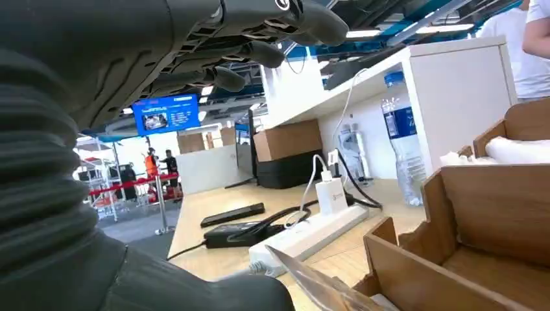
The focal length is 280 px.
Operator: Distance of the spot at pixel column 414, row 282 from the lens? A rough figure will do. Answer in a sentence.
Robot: Along the camera's viewing axis, the spot at pixel column 414, row 282 is 13 cm out.
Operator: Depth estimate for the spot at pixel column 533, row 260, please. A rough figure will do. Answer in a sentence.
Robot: From the look of it, the spot at pixel column 533, row 260 is 15 cm from the camera.
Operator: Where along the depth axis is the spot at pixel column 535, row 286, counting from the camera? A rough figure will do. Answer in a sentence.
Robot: The camera's distance to the spot at pixel column 535, row 286 comes out to 13 cm.
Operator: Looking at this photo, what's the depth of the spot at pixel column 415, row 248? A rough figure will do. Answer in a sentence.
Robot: From where the picture was taken, the spot at pixel column 415, row 248 is about 17 cm away.
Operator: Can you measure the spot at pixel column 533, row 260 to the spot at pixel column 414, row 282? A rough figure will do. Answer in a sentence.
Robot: The vector from the spot at pixel column 533, row 260 to the spot at pixel column 414, row 282 has a length of 7 cm.
